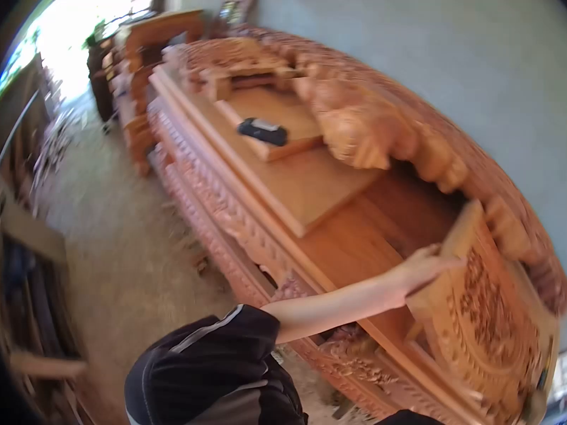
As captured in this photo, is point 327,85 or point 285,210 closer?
point 285,210

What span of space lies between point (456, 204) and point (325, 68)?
0.587m

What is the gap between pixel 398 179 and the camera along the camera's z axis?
20.92 inches

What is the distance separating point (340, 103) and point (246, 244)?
1.370 ft

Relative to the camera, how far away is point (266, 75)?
0.573 meters

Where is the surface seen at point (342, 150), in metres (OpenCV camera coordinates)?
(0.111, -0.120, 0.391)

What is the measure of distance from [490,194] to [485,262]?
198mm

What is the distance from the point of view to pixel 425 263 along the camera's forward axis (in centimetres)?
25.7

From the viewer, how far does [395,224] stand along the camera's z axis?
46.0cm

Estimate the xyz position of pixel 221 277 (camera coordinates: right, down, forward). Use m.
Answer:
(-0.498, 0.506, 1.620)

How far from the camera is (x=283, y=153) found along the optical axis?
44.5cm

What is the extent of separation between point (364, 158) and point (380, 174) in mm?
195

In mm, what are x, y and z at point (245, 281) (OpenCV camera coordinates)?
(-160, 280, 849)

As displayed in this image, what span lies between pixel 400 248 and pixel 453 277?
18.5 cm

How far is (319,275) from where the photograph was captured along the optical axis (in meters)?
0.381

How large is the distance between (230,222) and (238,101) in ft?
1.140

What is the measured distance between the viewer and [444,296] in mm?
238

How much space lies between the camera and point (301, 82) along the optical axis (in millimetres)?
482

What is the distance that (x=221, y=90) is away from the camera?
0.479 m
